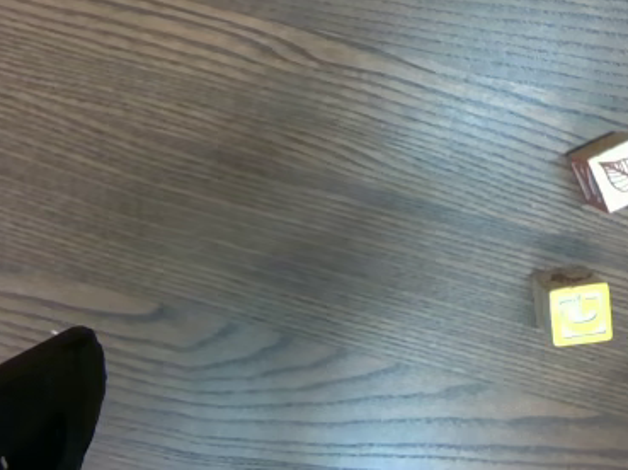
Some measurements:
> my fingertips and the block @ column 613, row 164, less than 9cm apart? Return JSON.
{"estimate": false}
